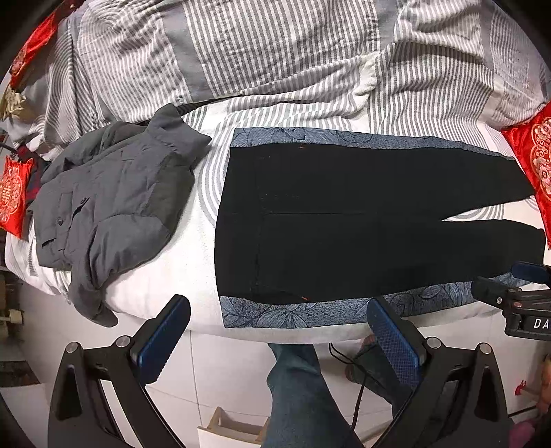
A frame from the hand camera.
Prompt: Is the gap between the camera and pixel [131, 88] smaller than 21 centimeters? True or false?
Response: False

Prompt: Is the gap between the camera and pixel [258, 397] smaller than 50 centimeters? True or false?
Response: False

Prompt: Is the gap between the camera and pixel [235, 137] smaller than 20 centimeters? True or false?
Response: False

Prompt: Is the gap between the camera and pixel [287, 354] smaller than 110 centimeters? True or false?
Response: True

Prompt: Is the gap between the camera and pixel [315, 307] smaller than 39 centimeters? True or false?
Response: True

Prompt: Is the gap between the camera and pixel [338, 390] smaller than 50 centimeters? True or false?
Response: False

